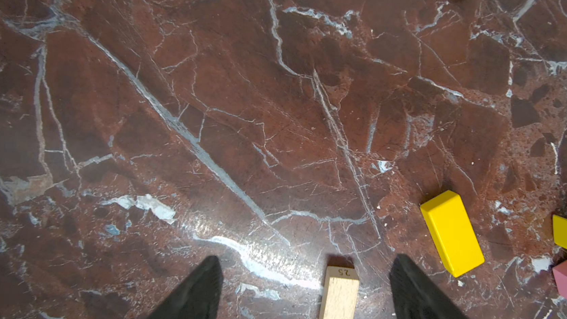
which direction does the pale tan wooden block near (x=338, y=300) need to be dragged to reach the yellow block near (x=444, y=211), right or left? Answer: right
Will moving the gripper forward by 4 inches undershoot the pale tan wooden block near (x=338, y=300) at the fingertips? Write 1 for yes and 0 for no. Answer: 0
Which vertical direction, in this photo, should the gripper move to put distance between itself and the pale tan wooden block near (x=338, y=300)? Answer: up
To get the pale tan wooden block near (x=338, y=300) to the yellow block near (x=444, y=211), which way does it have to go in the frame: down or up? Answer: up
